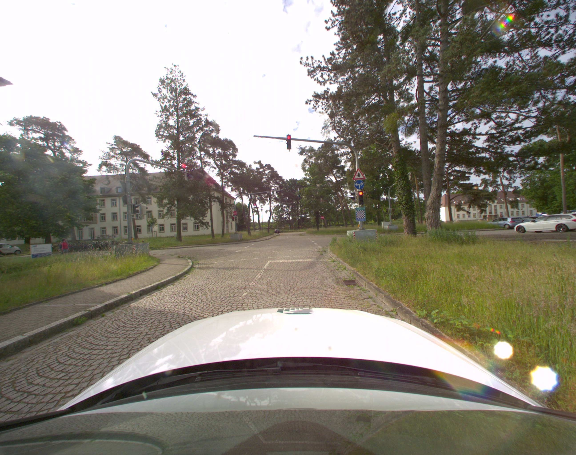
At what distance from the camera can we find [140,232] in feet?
177

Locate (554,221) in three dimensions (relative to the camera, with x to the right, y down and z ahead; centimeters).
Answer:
(2049, -35, 1683)

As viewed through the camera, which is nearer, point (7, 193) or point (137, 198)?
point (7, 193)

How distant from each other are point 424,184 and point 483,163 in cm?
388

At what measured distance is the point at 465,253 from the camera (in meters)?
6.89

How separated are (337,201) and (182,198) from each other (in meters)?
58.3

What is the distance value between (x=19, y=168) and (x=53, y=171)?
2971mm

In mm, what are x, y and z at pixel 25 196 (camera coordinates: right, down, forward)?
(-30053, -3320, 24281)

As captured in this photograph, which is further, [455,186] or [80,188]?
[455,186]

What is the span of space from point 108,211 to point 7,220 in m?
36.1

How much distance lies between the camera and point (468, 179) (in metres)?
35.5

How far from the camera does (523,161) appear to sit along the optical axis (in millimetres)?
12383

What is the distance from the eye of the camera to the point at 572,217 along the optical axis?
52.1 ft

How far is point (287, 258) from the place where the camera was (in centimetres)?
1084

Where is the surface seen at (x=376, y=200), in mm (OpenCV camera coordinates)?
(16560, -5066, 42140)

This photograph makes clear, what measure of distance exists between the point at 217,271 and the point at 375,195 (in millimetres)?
39621

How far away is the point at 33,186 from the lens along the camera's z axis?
2670cm

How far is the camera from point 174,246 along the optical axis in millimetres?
25109

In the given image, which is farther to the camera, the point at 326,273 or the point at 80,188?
the point at 80,188

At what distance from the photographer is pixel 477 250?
23.2 ft

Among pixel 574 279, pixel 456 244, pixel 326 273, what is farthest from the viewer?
pixel 456 244

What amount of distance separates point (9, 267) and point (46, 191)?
14.7 meters

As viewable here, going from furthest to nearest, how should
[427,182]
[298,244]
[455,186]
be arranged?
[455,186] > [298,244] > [427,182]
